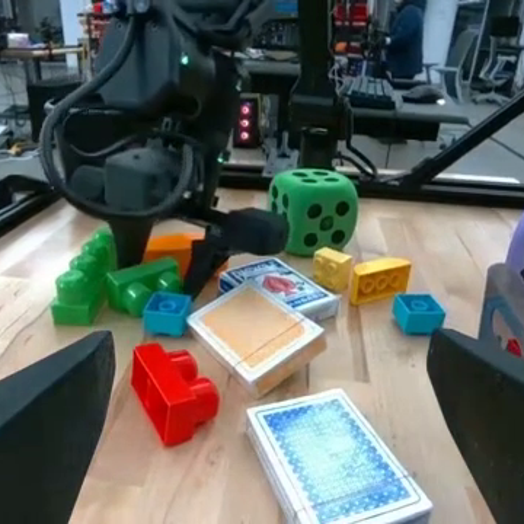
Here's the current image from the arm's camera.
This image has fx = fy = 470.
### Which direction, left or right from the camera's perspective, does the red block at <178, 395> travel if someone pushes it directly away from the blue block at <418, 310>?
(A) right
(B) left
B

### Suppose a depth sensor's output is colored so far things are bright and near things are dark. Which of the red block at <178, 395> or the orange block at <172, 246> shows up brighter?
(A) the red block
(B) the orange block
B

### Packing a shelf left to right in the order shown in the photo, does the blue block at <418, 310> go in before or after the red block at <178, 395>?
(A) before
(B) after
B

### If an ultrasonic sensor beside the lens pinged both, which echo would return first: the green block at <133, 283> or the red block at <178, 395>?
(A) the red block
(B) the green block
A

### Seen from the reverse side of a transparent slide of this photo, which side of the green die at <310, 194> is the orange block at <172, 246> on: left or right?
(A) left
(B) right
B

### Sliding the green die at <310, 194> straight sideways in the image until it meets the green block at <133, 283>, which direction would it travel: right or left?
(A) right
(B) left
B

